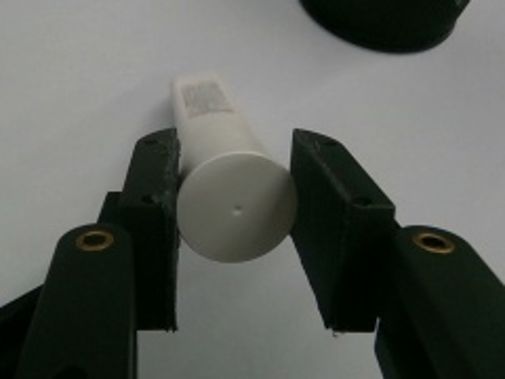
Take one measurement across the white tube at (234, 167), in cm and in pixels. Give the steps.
Real size: about 2.2 cm
Edge pixels: (182, 170), (285, 166)
Size in the image = sqrt((285 - 182)^2 + (170 - 166)^2) = 103 px
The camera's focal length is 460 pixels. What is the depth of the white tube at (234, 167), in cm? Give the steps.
Depth = focal length * real size / size in the image = 460 * 2.2 / 103 = 9.8 cm
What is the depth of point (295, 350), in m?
0.139
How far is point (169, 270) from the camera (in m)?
0.078
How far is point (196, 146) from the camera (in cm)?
10.8
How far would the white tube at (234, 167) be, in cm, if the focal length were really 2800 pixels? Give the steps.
Depth = focal length * real size / size in the image = 2800 * 2.2 / 103 = 59.8 cm
